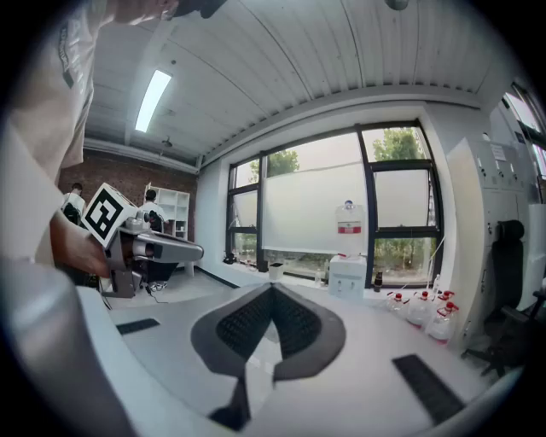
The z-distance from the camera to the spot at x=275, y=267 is 1723 mm.
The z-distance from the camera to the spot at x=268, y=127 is 1811 mm.
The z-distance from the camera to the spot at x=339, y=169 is 1643 mm.
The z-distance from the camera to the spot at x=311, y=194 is 1843 mm.
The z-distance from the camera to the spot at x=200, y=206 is 2936 mm.
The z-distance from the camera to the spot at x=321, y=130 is 1686 mm.
